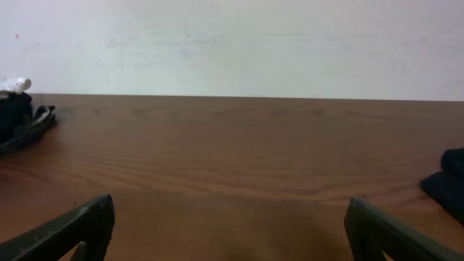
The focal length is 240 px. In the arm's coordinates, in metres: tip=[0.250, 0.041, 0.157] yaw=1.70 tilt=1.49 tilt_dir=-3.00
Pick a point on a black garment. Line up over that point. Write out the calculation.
Black garment: at (444, 185)
Where the gripper would land: below the image
Error right in the image ≈ 0.264 m
Error up in the image ≈ 0.167 m
Image right, in the arm's axes = (cos(yaw), sin(yaw)) = (cos(1.70), sin(1.70)) = (-0.129, 0.992)
Image up, in the arm's axes = (-sin(yaw), cos(yaw)) = (-0.992, -0.129)
Move = error right · image right + error up · image up = 0.264 · (-0.129, 0.992) + 0.167 · (-0.992, -0.129) = (-0.200, 0.240) m
New position = tip + move = (0.250, 0.041) + (-0.200, 0.240) = (0.050, 0.281) m
Length of the move = √((-0.200)² + 0.240²) = 0.312 m
Already lined up (within 0.02 m)? 0.312 ≥ 0.02, so no
